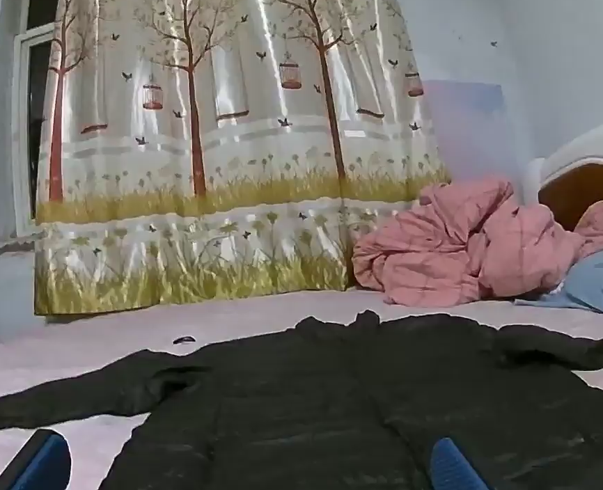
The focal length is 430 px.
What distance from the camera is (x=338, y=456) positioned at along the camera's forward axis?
0.318 metres

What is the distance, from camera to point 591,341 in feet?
1.798

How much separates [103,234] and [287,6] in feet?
3.554

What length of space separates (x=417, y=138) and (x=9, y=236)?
5.513 ft

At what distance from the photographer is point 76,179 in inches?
51.72

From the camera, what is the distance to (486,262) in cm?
109.2

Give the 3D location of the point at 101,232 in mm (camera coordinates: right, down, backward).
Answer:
(-671, -56, -1341)

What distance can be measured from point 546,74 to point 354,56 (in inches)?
31.34

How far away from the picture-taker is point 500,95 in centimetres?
165.1

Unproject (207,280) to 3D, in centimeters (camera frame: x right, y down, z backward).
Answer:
(-32.6, 12.1, -146.9)

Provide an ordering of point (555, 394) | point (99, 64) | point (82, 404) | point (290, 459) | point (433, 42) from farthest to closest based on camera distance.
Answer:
point (433, 42) > point (99, 64) > point (82, 404) > point (555, 394) > point (290, 459)

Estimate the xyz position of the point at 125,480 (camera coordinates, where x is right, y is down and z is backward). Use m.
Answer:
(-0.145, 0.196, -0.297)

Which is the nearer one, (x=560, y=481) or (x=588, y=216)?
(x=560, y=481)

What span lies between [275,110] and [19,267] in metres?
1.133

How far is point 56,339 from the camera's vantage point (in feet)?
3.300

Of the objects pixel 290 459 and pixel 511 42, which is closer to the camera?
pixel 290 459

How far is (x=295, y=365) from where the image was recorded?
616mm

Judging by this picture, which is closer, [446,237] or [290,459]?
[290,459]

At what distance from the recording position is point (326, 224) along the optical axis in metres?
1.448

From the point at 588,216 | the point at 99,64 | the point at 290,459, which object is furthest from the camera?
the point at 99,64

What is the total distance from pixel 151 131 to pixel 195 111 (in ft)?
0.606

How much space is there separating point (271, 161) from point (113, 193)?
0.550 metres

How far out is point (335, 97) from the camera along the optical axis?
151.7 centimetres
